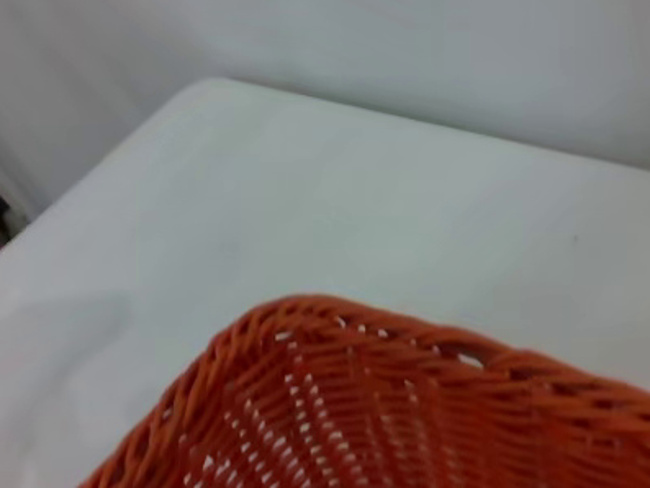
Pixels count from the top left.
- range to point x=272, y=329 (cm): 32.1
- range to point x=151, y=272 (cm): 53.4
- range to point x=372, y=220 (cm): 48.1
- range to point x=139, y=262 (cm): 54.6
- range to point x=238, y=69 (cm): 65.0
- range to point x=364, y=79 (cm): 55.0
